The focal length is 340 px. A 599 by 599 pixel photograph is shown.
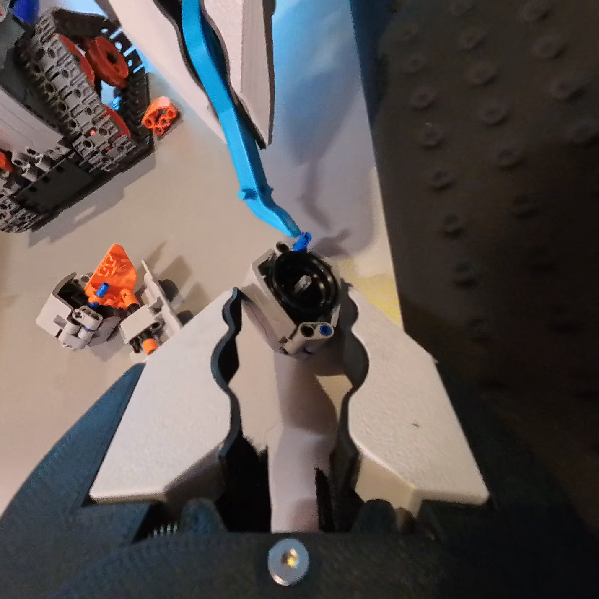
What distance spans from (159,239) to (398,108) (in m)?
0.168

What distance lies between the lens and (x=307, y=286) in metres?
0.144

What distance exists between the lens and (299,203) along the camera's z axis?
0.198 m

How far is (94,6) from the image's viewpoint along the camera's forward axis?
1.335ft

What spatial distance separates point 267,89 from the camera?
0.145m

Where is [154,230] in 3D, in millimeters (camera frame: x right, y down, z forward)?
(-104, -48, 243)

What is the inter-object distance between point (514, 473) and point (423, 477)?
1.8 cm

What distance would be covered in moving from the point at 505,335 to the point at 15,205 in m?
0.351

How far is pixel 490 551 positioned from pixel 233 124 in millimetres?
158

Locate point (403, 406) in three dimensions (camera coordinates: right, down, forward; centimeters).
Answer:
(2.4, 2.5, 7.8)

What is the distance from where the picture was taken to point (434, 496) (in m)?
0.059

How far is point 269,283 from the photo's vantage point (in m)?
0.139

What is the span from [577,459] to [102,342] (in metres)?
0.255

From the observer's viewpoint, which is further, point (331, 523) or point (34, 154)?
point (34, 154)

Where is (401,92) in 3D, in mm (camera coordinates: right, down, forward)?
(47, -96, 169)

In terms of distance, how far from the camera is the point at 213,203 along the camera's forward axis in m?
0.227

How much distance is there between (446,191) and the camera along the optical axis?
0.143 meters

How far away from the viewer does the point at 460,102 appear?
0.153 m

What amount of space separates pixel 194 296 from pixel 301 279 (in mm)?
93

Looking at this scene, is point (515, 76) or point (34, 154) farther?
point (34, 154)
